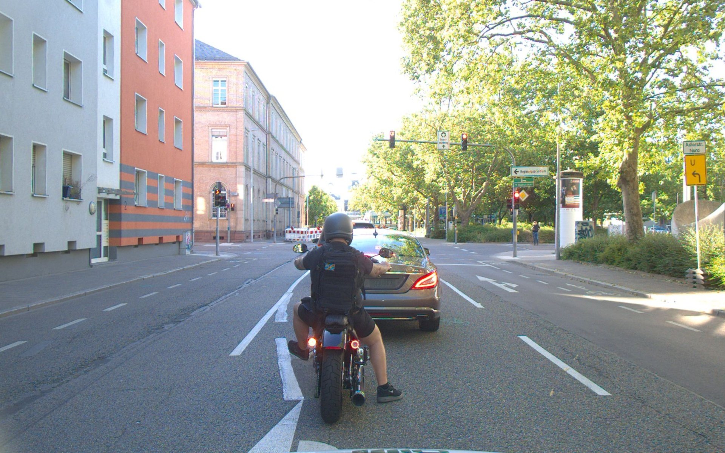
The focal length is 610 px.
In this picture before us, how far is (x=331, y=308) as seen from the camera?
4.77m

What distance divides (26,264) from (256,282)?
19.4 ft

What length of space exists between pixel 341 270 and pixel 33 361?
4.44 meters

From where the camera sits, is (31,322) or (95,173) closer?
(31,322)

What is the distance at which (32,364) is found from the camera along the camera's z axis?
22.7ft

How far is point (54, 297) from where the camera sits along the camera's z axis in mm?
12731

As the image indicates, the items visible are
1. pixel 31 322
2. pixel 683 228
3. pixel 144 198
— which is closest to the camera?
pixel 31 322

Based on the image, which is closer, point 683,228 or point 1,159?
point 1,159

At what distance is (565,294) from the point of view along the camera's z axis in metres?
14.3

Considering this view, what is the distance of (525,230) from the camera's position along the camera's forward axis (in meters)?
52.8

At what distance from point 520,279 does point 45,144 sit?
13769 millimetres

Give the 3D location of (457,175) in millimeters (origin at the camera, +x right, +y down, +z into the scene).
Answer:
(8541, -4310, 58144)

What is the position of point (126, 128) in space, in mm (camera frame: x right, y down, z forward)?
(-8818, -3290, 22225)

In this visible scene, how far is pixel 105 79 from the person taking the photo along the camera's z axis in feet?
67.3

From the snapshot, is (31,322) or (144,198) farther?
(144,198)

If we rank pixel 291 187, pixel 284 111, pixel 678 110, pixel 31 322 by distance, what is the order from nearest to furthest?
pixel 31 322 → pixel 678 110 → pixel 284 111 → pixel 291 187

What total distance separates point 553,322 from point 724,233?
10390 mm

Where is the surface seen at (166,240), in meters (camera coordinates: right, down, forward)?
(-8.92, 0.73, 26.93)

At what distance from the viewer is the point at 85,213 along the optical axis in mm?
18884

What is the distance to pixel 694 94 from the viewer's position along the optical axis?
75.3ft

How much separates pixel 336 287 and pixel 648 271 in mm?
16407

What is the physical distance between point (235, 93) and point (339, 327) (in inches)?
1811

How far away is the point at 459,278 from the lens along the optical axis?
17.9 m
